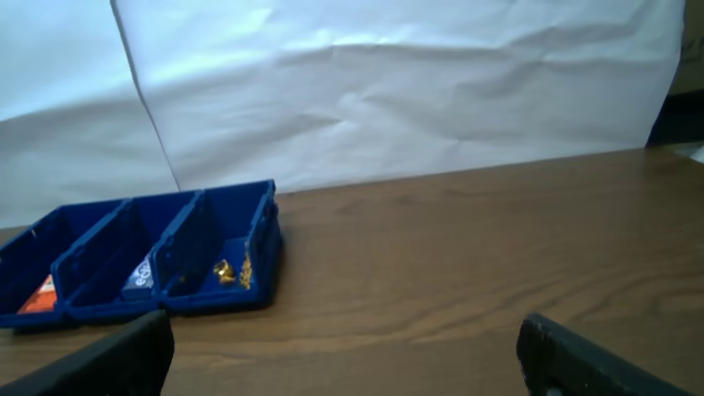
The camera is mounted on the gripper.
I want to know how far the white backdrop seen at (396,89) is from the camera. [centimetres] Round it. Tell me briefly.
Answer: Maybe 54 cm.
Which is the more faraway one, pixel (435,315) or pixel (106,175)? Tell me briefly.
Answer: That's pixel (106,175).
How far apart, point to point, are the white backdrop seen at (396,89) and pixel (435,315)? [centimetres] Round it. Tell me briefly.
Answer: ~34 cm
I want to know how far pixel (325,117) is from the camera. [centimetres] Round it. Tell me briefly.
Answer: 56 cm from the camera.
